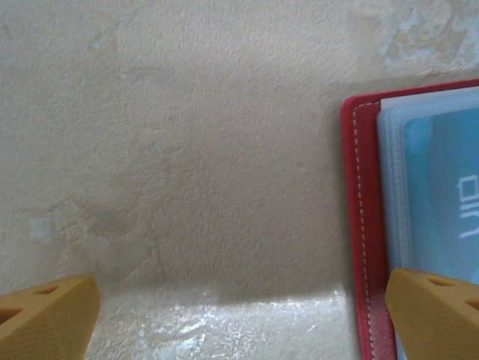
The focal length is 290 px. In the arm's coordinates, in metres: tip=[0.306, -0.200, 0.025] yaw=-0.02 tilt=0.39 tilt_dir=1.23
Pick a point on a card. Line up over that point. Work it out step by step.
Card: at (449, 202)
Spot straight below the gripper: (235, 273)
Error right in the image ≈ 0.068 m
Error up in the image ≈ 0.026 m
Image right, in the arm's axes = (cos(yaw), sin(yaw)) = (cos(-0.02), sin(-0.02)) = (1.000, -0.020)
Image up, in the arm's axes = (-sin(yaw), cos(yaw)) = (0.020, 1.000)
Move = error right · image right + error up · image up = 0.068 · (1.000, -0.020) + 0.026 · (0.020, 1.000) = (0.069, 0.025) m
Goal = tip + move = (0.306, -0.200) + (0.069, 0.025) = (0.375, -0.175) m
Distance to move = √(0.069² + 0.025²) = 0.073 m
Lined up before moving (within 0.02 m)? 0.073 ≥ 0.02, so no
